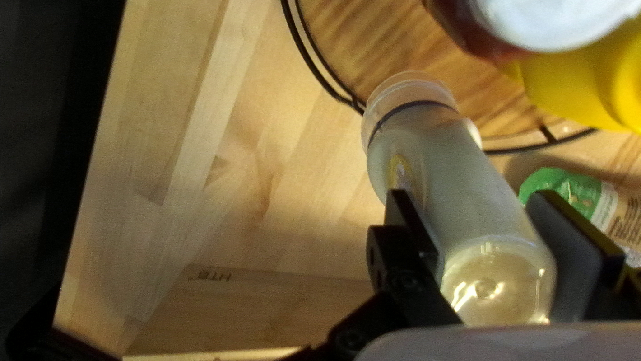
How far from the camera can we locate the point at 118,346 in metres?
0.483

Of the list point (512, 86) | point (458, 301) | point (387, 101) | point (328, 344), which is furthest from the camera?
point (512, 86)

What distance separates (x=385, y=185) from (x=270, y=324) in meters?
0.196

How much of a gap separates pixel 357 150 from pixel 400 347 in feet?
0.943

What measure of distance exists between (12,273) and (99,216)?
32.1cm

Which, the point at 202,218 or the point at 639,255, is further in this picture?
the point at 202,218

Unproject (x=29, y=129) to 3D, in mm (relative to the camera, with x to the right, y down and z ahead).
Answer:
(-347, -61, 539)

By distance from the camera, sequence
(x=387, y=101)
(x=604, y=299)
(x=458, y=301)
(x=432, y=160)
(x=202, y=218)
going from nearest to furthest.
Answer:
(x=604, y=299) < (x=458, y=301) < (x=432, y=160) < (x=387, y=101) < (x=202, y=218)

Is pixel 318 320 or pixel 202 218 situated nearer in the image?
pixel 318 320

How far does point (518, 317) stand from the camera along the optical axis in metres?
0.148

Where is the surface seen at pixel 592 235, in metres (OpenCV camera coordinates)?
(0.072, 0.015, 0.133)

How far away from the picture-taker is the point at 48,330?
1.587 feet

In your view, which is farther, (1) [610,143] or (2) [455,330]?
(1) [610,143]

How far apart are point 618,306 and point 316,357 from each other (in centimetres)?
7.6

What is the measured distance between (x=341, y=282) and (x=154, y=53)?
23.8cm

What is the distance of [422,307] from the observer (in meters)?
0.108

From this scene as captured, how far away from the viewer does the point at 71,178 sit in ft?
2.201

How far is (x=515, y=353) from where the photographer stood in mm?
78

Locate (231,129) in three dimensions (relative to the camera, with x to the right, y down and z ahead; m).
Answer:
(-0.070, -0.040, 0.369)

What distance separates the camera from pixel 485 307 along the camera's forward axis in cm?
14.8

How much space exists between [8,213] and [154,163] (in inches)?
12.18

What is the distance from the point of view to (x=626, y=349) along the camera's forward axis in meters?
0.080

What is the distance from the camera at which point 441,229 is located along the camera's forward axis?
14.8 cm
